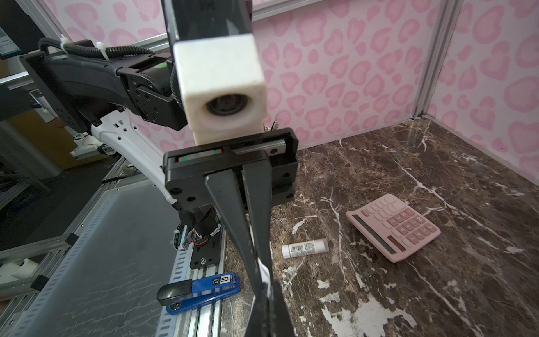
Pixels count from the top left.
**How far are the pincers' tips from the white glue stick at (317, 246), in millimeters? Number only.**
331

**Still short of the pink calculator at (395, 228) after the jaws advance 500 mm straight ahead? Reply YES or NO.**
NO

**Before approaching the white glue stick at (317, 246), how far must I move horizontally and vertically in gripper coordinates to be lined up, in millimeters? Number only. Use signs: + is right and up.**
(106, -224)

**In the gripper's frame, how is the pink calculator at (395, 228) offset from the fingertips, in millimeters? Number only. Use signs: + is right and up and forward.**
(262, -186, 226)

